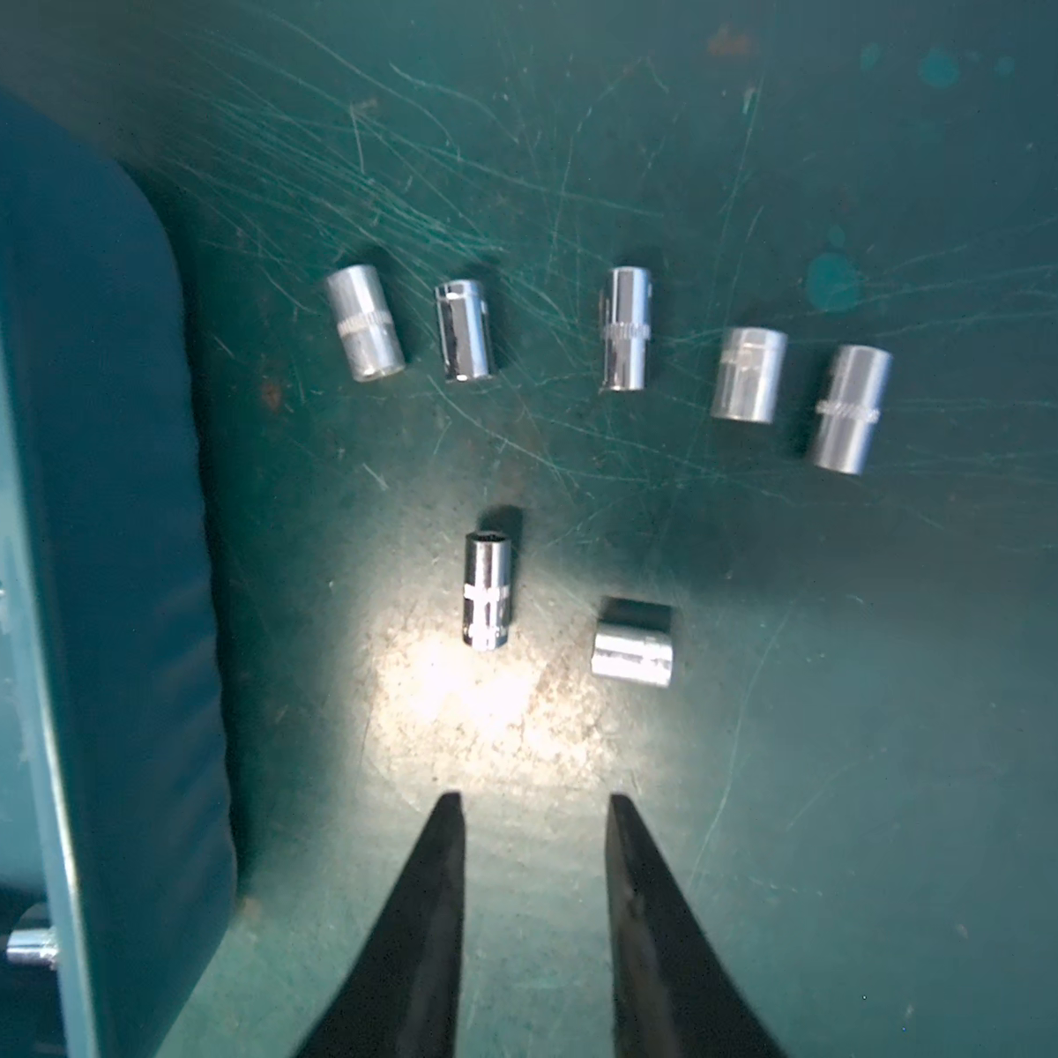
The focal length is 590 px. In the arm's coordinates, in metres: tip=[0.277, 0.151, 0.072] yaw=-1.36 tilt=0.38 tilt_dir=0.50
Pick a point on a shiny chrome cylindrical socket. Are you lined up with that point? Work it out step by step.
Shiny chrome cylindrical socket: at (847, 409)
Spot straight below the gripper: (546, 694)
Error right in the picture: about 0.065 m
Error up in the picture: about 0.069 m
Picture right, in the arm's axes = (cos(yaw), sin(yaw)) = (cos(-1.36), sin(-1.36)) = (0.209, -0.978)
Picture up, in the arm's axes = (-sin(yaw), cos(yaw)) = (0.978, 0.209)
Move = error right * picture right + error up * picture up = 0.065 * (0.209, -0.978) + 0.069 * (0.978, 0.209) = (0.081, -0.049) m
New position = tip + move = (0.277, 0.151) + (0.081, -0.049) = (0.358, 0.102) m
Length of the move = sqrt(0.081^2 + (-0.049)^2) = 0.095 m
Lined up (within 0.02 m)? 0.095 >= 0.02, so no
